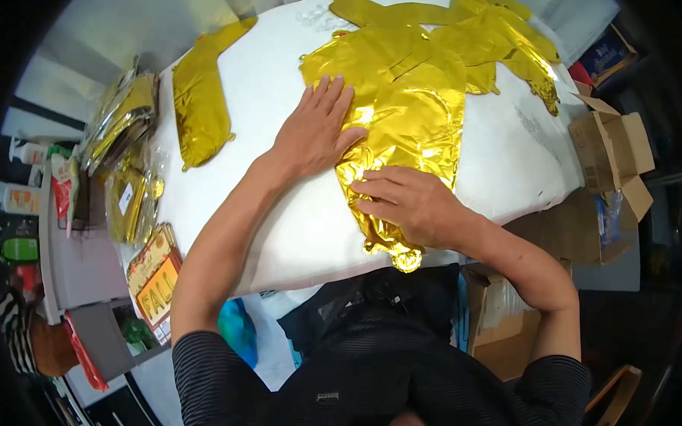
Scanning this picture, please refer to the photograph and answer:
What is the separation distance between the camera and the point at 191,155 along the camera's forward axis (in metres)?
0.353

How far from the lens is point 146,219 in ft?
1.108

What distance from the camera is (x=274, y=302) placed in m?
0.503

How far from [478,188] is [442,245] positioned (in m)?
0.122

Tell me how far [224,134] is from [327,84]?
19.0 centimetres

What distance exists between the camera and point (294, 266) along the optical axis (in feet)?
1.056

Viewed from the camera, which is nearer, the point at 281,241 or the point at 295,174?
the point at 295,174

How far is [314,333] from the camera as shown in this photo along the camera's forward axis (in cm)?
46.3

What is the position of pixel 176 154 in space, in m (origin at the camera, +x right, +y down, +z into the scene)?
(-0.317, -0.121, 0.358)

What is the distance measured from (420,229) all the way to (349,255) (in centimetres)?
11.1

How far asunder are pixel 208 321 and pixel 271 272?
12.1 cm

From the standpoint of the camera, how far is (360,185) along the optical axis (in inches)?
12.13

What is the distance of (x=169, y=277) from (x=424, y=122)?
0.509 meters

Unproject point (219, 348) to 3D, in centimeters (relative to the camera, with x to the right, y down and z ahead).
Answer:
(-14.1, 15.2, 20.7)

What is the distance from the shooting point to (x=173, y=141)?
1.193 ft

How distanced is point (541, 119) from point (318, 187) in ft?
1.502

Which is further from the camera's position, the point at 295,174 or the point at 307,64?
the point at 307,64

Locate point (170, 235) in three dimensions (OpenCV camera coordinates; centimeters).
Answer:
(-31.2, 3.4, 34.1)

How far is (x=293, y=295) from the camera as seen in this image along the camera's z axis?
50.1 centimetres

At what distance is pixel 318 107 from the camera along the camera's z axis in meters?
0.321
